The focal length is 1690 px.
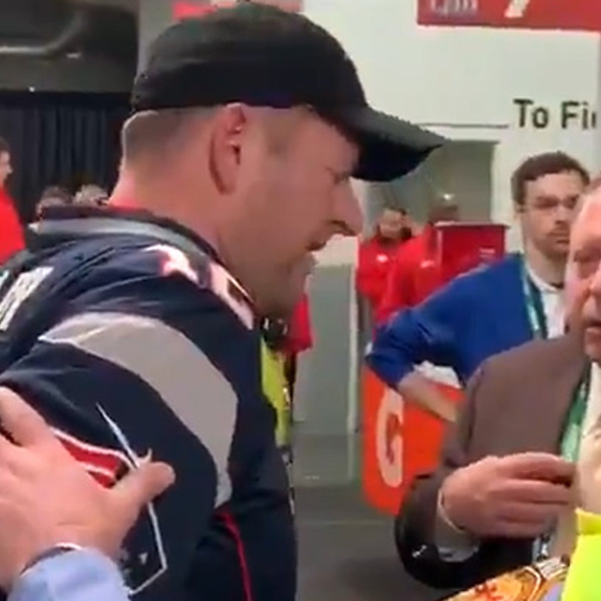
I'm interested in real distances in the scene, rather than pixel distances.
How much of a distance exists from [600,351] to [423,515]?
32 centimetres

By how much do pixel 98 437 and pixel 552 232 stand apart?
3.26 meters

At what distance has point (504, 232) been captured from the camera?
721cm

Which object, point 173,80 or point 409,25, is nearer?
point 173,80

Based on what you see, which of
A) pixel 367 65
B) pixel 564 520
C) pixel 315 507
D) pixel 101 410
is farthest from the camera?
pixel 367 65

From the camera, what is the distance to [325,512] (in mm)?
7897

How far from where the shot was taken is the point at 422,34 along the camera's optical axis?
31.8ft

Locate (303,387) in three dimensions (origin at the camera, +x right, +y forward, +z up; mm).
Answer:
(17, 10256, -528)

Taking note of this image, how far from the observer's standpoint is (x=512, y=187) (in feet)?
15.7

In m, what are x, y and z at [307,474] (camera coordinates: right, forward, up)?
(0.04, 9.02, -0.93)

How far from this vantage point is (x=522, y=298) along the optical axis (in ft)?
13.8

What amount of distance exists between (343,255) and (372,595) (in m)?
4.45

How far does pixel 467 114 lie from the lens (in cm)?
986

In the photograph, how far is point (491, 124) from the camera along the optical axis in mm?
9865

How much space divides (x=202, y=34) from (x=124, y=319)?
1.02ft

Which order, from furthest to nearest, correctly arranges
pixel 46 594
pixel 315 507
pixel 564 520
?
pixel 315 507
pixel 564 520
pixel 46 594

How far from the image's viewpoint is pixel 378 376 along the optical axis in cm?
494

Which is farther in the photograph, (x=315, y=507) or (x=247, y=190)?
(x=315, y=507)

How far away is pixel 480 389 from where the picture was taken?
2.37 meters

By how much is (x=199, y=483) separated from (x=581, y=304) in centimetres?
120

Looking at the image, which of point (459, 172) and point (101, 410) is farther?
point (459, 172)

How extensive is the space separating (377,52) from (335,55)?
838 cm

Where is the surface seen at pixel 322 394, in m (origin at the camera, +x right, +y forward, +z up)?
(0.14, 10.28, -0.57)
